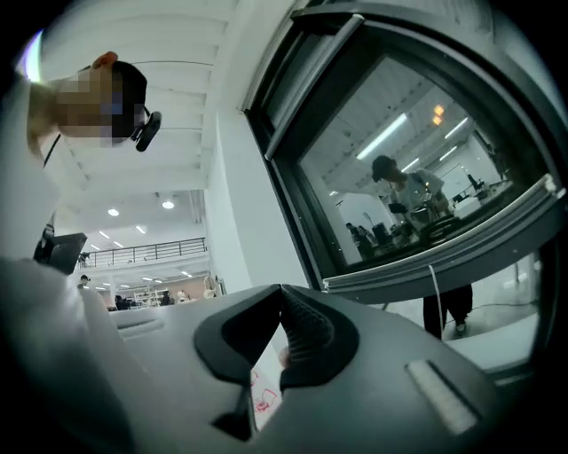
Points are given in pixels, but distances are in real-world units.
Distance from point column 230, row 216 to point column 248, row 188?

That's roughly 0.158 metres.

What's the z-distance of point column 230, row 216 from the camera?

Around 0.560 metres.

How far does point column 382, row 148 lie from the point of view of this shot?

It's roughly 0.293 metres from the lens.

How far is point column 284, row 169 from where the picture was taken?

Close to 0.643 metres.

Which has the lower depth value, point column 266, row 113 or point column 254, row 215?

Going with point column 254, row 215.

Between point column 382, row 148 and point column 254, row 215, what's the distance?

About 0.508 metres apart.

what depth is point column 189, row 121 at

Point column 189, row 121 sits about 1.042 metres away.

